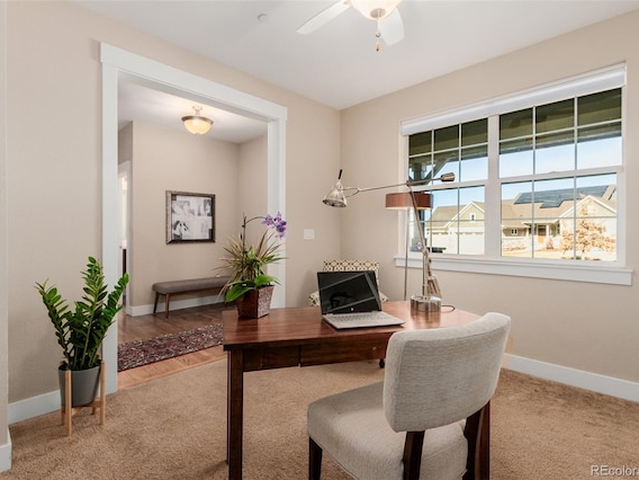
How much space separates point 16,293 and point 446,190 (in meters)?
3.64

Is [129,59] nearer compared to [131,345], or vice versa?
[129,59]

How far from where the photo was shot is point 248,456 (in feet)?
5.69

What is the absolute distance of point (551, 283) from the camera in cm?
281

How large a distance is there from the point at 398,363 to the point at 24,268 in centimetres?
235

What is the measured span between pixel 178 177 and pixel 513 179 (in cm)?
439

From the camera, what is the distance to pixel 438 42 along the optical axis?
109 inches

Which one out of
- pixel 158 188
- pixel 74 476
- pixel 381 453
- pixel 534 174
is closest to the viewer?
pixel 381 453

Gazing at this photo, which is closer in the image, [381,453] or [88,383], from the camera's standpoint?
[381,453]

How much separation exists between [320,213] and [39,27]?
2851mm

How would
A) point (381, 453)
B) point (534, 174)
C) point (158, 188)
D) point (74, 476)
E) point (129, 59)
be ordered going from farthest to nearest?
point (158, 188)
point (534, 174)
point (129, 59)
point (74, 476)
point (381, 453)

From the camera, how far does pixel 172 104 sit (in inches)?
156

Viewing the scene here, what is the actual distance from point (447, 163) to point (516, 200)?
75 cm

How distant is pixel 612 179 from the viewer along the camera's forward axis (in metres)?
2.65

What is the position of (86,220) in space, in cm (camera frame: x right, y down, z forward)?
(-165, -14, 226)

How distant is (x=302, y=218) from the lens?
378 centimetres

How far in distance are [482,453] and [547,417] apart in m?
0.97

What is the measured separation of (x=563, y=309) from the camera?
2752mm

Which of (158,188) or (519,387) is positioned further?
(158,188)

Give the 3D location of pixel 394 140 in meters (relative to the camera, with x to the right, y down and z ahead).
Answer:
(0.82, -1.11, 3.74)

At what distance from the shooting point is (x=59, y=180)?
2.14 meters

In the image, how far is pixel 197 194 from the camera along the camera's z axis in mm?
5233

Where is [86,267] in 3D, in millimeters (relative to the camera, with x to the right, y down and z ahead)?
(-1648, 194, 2263)
